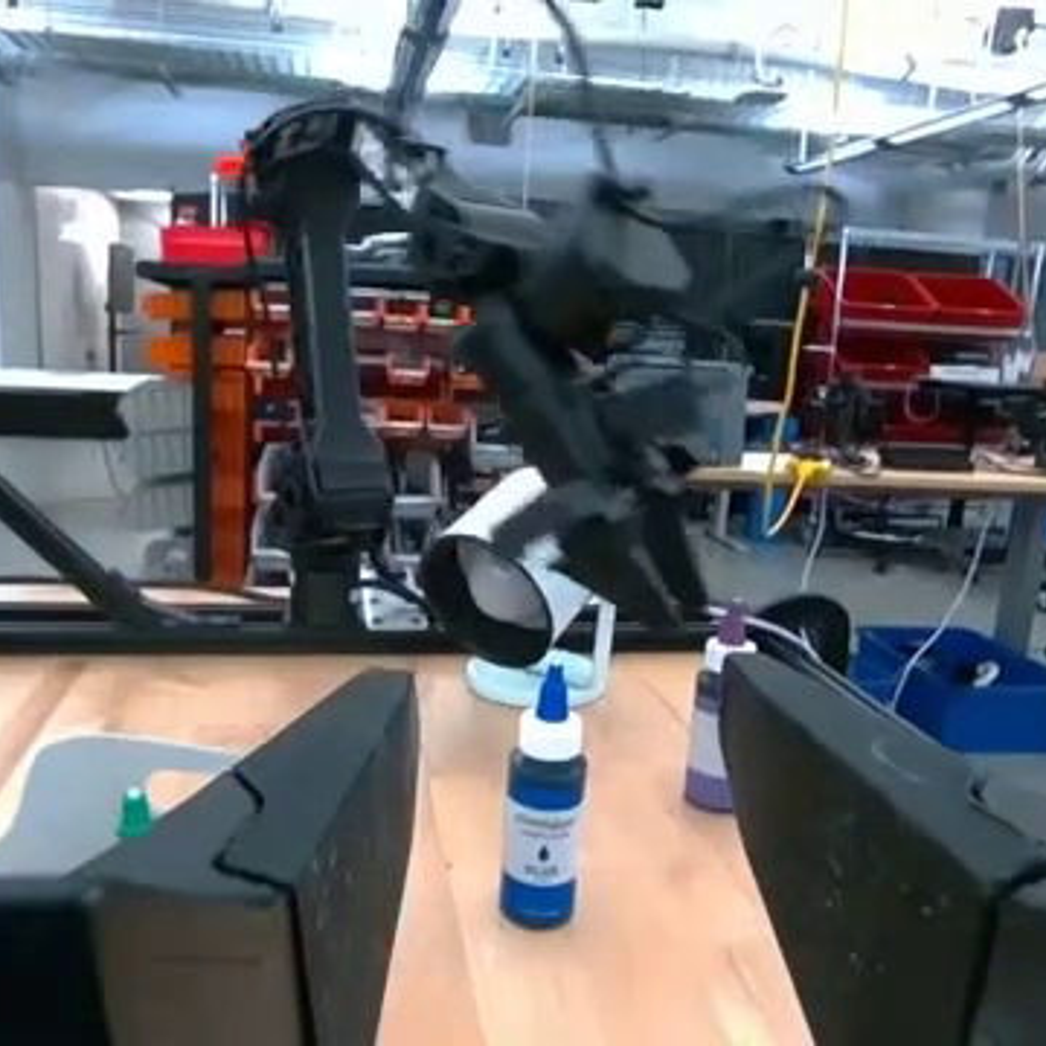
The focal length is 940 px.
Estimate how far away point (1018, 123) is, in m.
4.538
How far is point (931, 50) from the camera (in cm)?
440.1
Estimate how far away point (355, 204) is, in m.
0.697
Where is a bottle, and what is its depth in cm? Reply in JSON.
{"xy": [544, 797], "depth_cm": 38.8}
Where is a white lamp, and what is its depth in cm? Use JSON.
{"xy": [507, 599], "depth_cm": 61.2}
